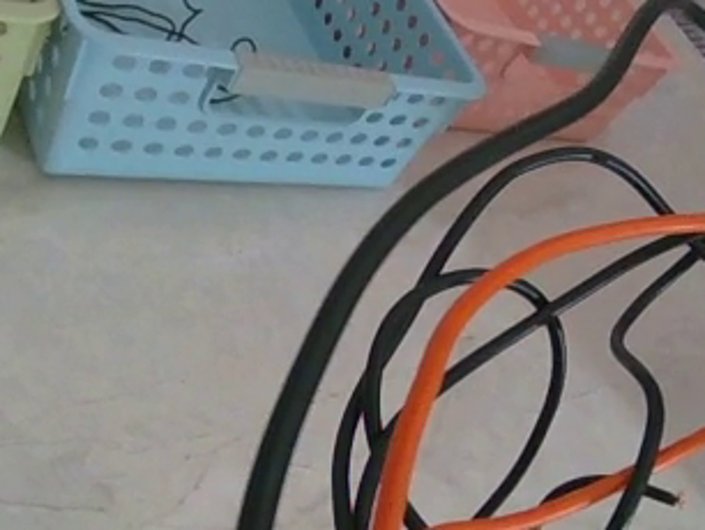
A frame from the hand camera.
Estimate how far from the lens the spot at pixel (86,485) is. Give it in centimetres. 30.7 centimetres
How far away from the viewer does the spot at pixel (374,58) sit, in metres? 0.506 metres
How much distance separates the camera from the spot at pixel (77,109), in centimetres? 35.5 centimetres
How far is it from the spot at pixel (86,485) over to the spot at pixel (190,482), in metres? 0.038 metres
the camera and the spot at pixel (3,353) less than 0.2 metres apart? no
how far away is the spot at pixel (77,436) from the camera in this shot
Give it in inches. 12.5 inches
